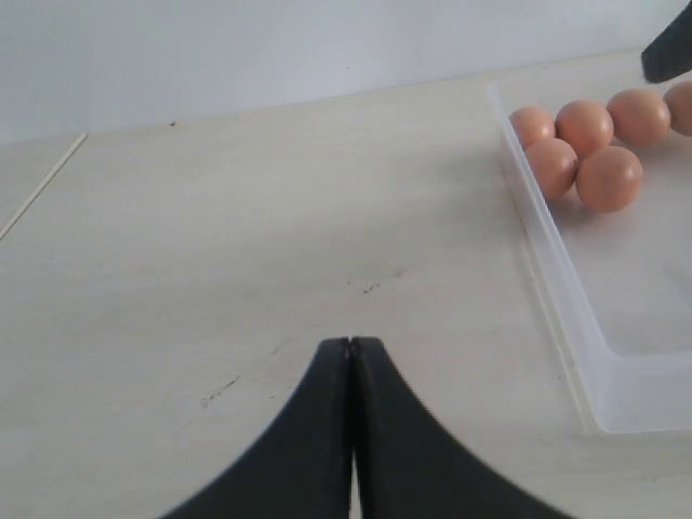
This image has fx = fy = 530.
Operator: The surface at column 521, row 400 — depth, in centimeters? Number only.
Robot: 28.5
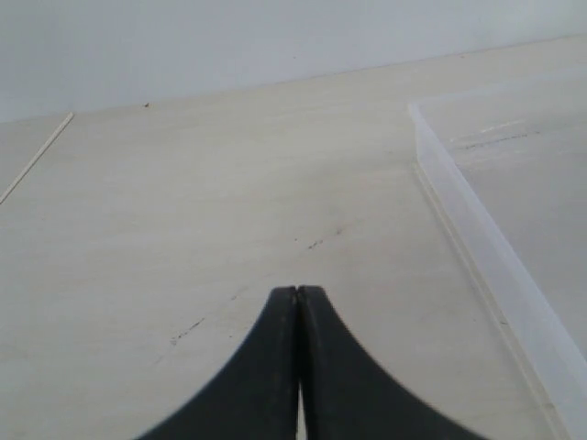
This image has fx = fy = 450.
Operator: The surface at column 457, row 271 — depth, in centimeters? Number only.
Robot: 32.4
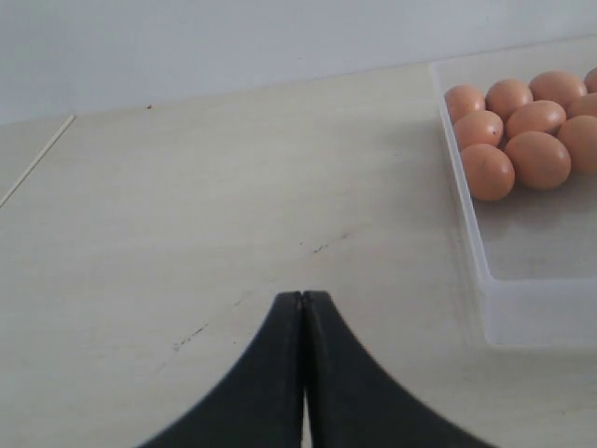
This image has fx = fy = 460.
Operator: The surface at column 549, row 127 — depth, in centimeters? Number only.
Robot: 37.7
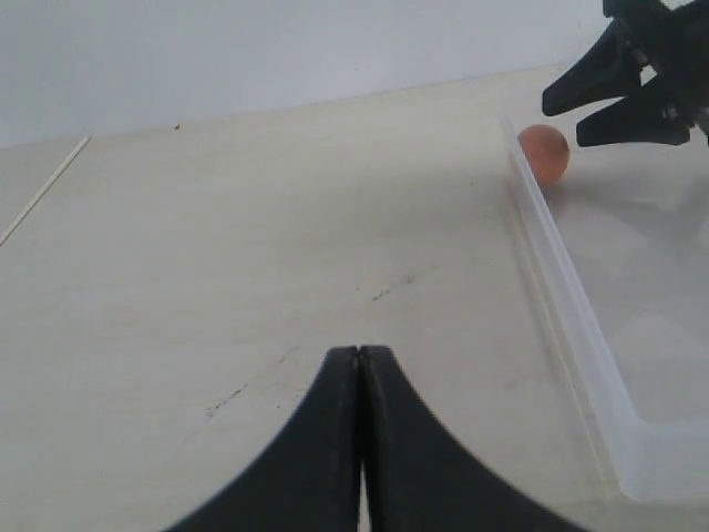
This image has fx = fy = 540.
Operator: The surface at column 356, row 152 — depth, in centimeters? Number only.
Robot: 54.8
